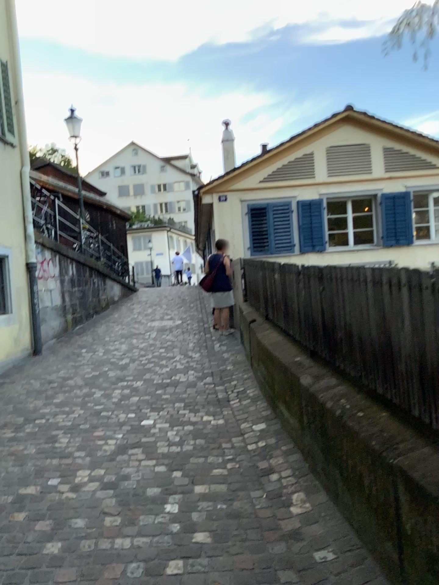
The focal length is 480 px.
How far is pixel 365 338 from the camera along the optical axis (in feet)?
7.57

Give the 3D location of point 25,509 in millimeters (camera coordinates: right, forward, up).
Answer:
(-1089, 2729, -1259)

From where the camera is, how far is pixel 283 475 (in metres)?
2.99

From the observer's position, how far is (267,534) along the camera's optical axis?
7.90ft

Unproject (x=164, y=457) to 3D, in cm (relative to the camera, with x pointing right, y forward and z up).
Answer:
(-38, 338, -119)

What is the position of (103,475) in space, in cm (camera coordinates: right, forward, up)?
(-75, 313, -122)

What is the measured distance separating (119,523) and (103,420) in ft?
5.55

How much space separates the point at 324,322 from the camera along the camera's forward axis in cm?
292

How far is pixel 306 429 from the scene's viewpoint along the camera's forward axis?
307 cm

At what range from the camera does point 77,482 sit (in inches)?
120

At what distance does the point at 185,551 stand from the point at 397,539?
102 centimetres

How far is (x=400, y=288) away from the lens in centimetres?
190

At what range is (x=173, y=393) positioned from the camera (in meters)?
4.91

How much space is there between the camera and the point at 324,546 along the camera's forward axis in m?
2.25

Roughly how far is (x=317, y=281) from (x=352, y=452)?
112cm
